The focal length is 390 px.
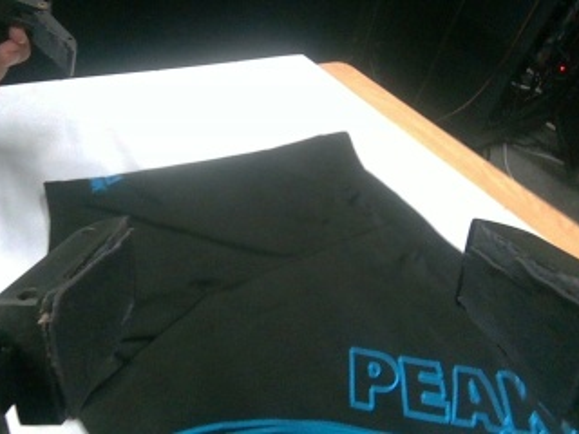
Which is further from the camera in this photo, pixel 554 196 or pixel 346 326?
pixel 554 196

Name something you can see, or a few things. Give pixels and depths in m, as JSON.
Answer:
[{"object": "shorts", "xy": [281, 272], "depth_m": 0.312}]

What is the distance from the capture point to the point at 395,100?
639 millimetres

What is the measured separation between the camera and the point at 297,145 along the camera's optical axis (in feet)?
1.46

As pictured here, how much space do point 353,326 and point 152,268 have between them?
0.514 feet

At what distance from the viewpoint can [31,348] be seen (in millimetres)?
58

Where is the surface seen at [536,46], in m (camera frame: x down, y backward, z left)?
(-0.686, -1.655, -0.985)

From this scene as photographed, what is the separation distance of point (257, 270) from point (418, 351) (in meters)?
0.13

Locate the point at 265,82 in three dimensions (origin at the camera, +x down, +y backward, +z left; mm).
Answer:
(-194, -563, 36)

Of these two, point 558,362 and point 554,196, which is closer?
point 558,362

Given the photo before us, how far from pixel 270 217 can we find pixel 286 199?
33mm

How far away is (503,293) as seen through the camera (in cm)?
8.2

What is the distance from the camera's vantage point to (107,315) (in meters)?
0.07

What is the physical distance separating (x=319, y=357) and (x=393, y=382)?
2.03 inches

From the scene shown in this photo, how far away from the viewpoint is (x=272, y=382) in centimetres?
24.5

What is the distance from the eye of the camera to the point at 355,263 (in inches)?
13.23

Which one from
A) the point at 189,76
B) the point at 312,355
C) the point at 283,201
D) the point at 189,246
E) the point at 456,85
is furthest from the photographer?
the point at 456,85

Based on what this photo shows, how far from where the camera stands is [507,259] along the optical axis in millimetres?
81
